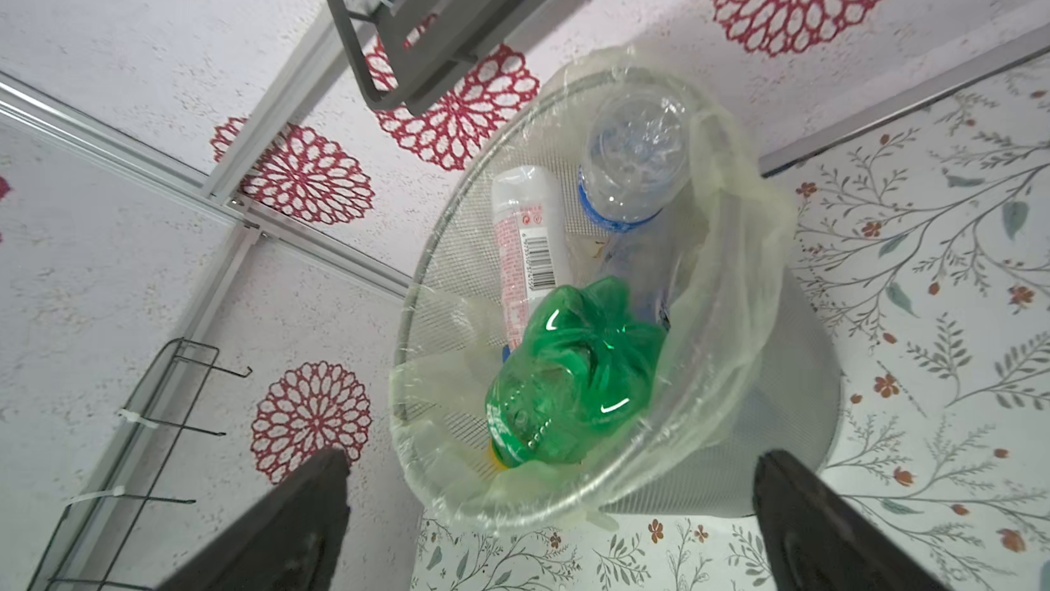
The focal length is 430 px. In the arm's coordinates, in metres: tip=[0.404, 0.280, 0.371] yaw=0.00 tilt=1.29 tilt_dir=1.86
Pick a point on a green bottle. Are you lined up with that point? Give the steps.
Green bottle: pixel (573, 383)
Going straight down, the gripper lands at: (921, 581)
Offset right in the image ≈ -0.054 m
Offset up in the image ≈ 0.056 m
Image right, in the arm's axes = (cos(yaw), sin(yaw)) = (cos(0.00), sin(0.00)) = (1.000, 0.000)
Image up, in the arm's axes = (-sin(yaw), cos(yaw)) = (0.000, 1.000)
Move = offset right × image right + offset up × image up = -0.054 × (1.000, 0.000) + 0.056 × (0.000, 1.000) = (-0.054, 0.056) m
New position = tip + move = (0.404, 0.280) + (-0.054, 0.056) = (0.350, 0.336) m
Length of the move = √((-0.054)² + 0.056²) = 0.078 m
Lined up (within 0.02 m)? 0.078 ≥ 0.02, so no
